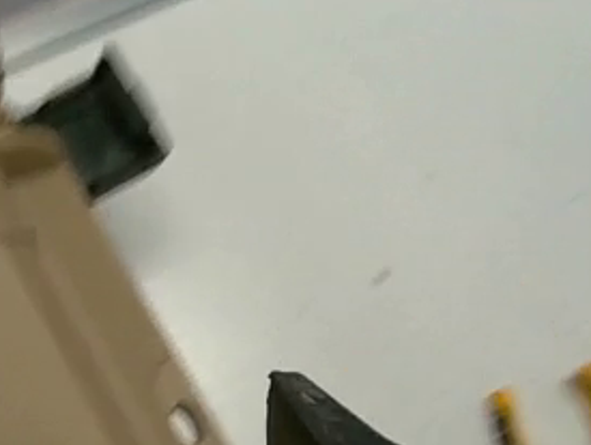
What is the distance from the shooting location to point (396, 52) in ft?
1.90

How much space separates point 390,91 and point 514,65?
0.09 m

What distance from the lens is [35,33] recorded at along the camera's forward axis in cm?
51.6

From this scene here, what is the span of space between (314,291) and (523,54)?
227mm

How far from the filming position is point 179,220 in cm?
49.3

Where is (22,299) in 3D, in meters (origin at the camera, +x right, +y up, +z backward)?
(-0.077, -0.022, -0.231)

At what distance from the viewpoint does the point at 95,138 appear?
347 mm

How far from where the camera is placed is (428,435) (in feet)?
1.60

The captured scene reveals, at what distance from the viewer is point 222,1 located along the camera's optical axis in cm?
55.8

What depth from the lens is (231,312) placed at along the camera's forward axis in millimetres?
481

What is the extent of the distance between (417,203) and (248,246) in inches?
4.38

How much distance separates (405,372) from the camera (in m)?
0.50

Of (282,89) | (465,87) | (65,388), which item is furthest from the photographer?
(465,87)

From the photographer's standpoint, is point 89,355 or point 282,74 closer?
point 89,355

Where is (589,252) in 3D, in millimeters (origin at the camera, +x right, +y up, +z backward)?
(176, -20, -561)

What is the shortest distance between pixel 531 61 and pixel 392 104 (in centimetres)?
10.7

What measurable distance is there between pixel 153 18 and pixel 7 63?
9.7cm

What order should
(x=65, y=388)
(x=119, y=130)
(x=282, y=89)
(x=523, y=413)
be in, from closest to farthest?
(x=65, y=388) → (x=119, y=130) → (x=523, y=413) → (x=282, y=89)

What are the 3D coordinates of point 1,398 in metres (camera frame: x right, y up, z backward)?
(-0.080, -0.048, -0.220)

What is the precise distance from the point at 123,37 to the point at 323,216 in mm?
166

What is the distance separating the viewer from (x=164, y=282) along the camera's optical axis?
476 millimetres

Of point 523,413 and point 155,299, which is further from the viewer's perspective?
point 523,413

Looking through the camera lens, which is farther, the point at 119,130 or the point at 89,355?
the point at 119,130
